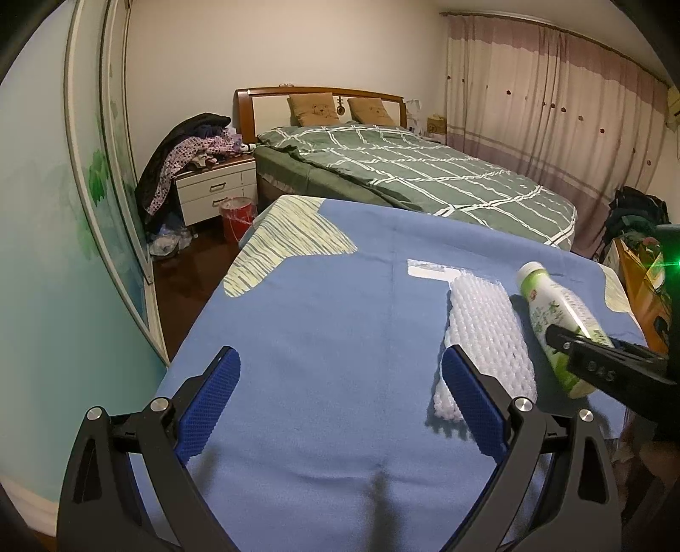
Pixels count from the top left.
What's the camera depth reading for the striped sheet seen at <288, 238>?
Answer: 0.29 m
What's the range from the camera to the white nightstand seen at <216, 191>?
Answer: 1.56 m
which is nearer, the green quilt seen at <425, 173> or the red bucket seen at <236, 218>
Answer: the green quilt
